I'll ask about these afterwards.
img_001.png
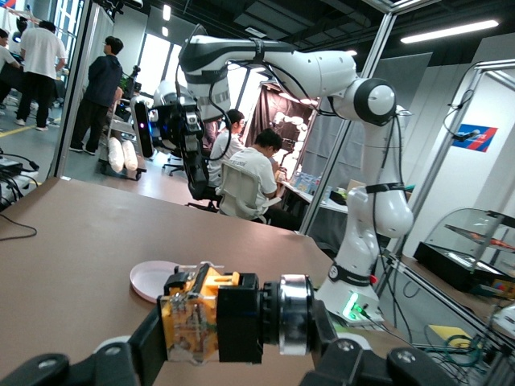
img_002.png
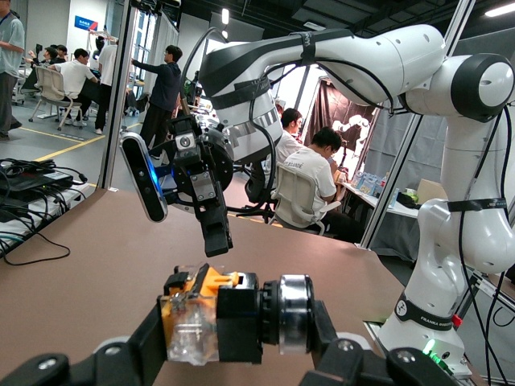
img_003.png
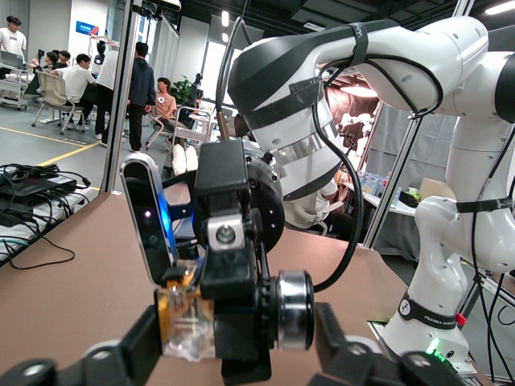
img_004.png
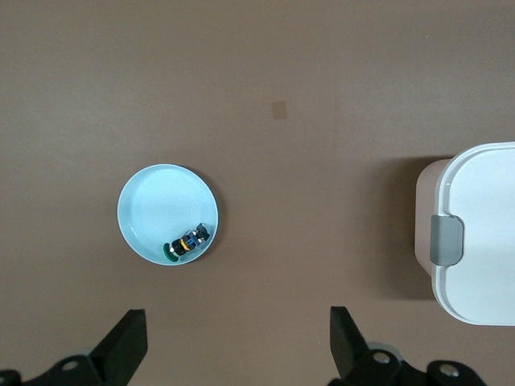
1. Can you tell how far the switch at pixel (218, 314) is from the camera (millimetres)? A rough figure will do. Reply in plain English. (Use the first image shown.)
The camera sees the switch at pixel (218, 314) at a depth of 128 mm.
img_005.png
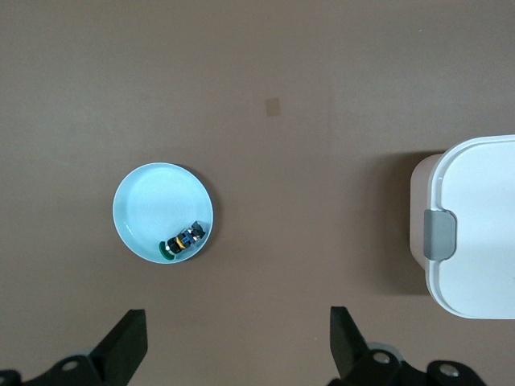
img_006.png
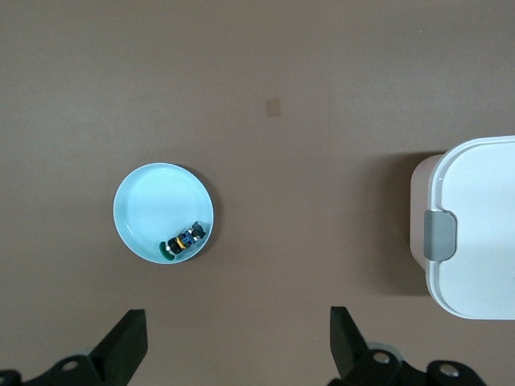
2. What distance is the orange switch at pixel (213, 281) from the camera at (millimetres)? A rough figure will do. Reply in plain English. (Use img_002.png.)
The distance between the camera and the orange switch at pixel (213, 281) comes out to 140 mm.
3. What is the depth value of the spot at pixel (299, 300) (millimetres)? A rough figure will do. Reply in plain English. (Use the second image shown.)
Seen from the camera, the spot at pixel (299, 300) lies at a depth of 135 mm.
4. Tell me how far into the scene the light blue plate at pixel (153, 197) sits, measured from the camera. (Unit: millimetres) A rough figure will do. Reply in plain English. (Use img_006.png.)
Measured from the camera, the light blue plate at pixel (153, 197) is 568 mm away.
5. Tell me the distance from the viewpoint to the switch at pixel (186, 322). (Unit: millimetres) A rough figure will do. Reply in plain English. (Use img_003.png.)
Seen from the camera, the switch at pixel (186, 322) lies at a depth of 139 mm.
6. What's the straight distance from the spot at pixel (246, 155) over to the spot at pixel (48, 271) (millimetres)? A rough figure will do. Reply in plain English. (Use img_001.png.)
From the spot at pixel (246, 155) to the spot at pixel (48, 271) it is 2098 mm.
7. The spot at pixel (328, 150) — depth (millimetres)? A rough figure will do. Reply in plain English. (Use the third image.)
The estimated depth of the spot at pixel (328, 150) from the camera is 406 mm.
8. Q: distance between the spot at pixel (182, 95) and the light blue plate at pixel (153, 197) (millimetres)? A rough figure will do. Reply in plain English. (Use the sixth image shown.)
Going straight from the spot at pixel (182, 95) to the light blue plate at pixel (153, 197) covers 189 mm.
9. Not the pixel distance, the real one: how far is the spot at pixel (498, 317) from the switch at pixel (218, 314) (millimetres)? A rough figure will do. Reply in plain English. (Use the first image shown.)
From the spot at pixel (498, 317) to the switch at pixel (218, 314) it is 1979 mm.
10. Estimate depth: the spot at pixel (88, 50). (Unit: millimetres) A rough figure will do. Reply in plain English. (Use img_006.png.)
Seen from the camera, the spot at pixel (88, 50) lies at a depth of 545 mm.
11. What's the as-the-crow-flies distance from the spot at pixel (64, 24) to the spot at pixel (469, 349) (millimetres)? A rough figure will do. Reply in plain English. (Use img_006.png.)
The spot at pixel (64, 24) and the spot at pixel (469, 349) are 929 mm apart.
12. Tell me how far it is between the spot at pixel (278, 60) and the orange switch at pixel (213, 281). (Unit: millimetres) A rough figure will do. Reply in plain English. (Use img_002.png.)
The direct distance between the spot at pixel (278, 60) and the orange switch at pixel (213, 281) works out to 415 mm.
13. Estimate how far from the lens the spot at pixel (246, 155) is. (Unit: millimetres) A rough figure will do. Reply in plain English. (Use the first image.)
Along the camera's viewing axis, the spot at pixel (246, 155) is 2715 mm out.
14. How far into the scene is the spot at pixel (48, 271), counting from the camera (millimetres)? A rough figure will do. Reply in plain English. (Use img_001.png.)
The picture puts the spot at pixel (48, 271) at a depth of 721 mm.
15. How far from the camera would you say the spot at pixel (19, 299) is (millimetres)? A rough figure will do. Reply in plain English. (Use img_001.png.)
Measured from the camera, the spot at pixel (19, 299) is 613 mm away.
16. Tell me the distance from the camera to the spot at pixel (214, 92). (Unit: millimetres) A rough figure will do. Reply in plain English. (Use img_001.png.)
The camera is separated from the spot at pixel (214, 92) by 681 mm.
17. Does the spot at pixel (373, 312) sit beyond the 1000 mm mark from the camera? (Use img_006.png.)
No
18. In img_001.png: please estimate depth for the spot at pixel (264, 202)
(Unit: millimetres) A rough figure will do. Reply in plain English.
Looking through the camera, the spot at pixel (264, 202) is about 2625 mm away.
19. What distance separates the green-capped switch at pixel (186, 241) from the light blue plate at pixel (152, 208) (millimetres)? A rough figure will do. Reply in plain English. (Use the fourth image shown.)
Between the green-capped switch at pixel (186, 241) and the light blue plate at pixel (152, 208), the distance is 95 mm.
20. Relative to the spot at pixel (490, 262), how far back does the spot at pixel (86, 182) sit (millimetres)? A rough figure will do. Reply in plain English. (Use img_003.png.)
The spot at pixel (86, 182) is farther from the camera than the spot at pixel (490, 262) by 614 mm.
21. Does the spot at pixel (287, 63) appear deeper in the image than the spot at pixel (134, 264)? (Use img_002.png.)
No
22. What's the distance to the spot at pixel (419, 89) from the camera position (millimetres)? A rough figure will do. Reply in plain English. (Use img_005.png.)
Along the camera's viewing axis, the spot at pixel (419, 89) is 508 mm out.
